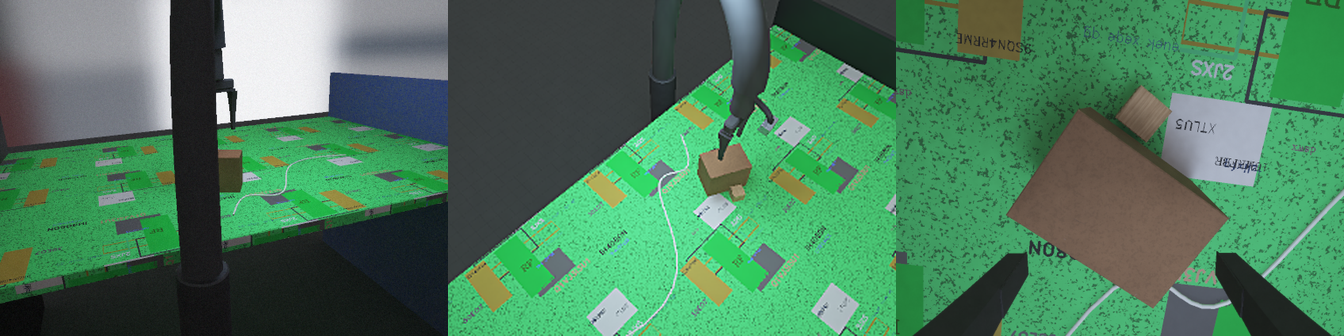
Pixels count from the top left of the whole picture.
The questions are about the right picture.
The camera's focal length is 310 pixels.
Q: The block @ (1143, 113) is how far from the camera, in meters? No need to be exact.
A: From the lens, the block @ (1143, 113) is about 0.24 m away.
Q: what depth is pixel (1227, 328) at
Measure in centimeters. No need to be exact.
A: Seen from the camera, pixel (1227, 328) lies at a depth of 32 cm.
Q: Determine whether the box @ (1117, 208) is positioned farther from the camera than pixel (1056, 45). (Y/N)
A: N
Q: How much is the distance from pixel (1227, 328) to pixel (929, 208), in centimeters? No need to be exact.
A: Taking depth into account, pixel (1227, 328) and pixel (929, 208) are 32 cm apart.
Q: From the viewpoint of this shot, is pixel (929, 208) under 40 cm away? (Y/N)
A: Y
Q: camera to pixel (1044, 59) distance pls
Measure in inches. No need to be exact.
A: The range from the camera to pixel (1044, 59) is 10 in.
